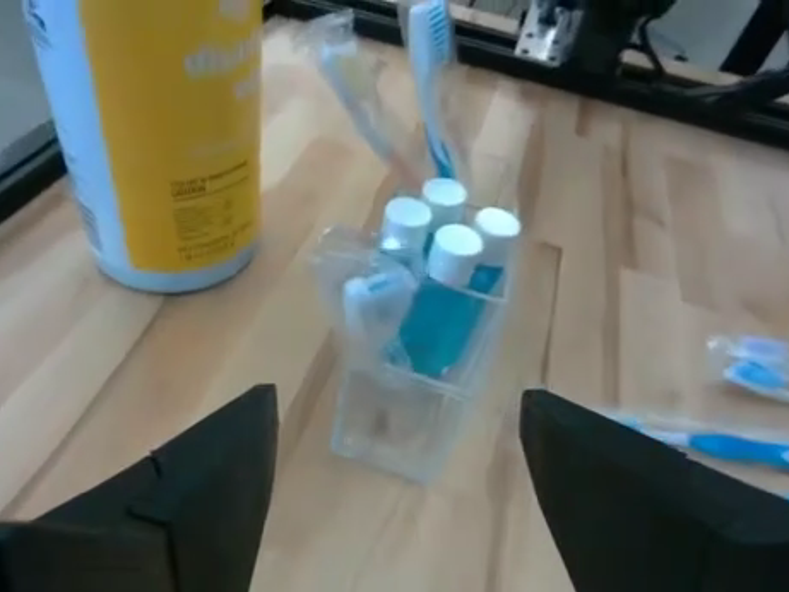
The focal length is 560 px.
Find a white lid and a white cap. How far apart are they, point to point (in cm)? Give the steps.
White lid: at (442, 190), depth ~ 27.7 cm
White cap: at (457, 242), depth ~ 25.5 cm
Gap in the image plane ~ 2.9 cm
Depth gap = 27.7 - 25.5 = 2.2 cm
Straight-line distance = sqrt(gap in the image plane**2 + depth gap**2) = sqrt(2.9**2 + 2.2**2) = 3.6 cm
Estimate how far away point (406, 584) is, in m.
0.244
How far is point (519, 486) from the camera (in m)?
0.282
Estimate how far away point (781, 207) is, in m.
0.500
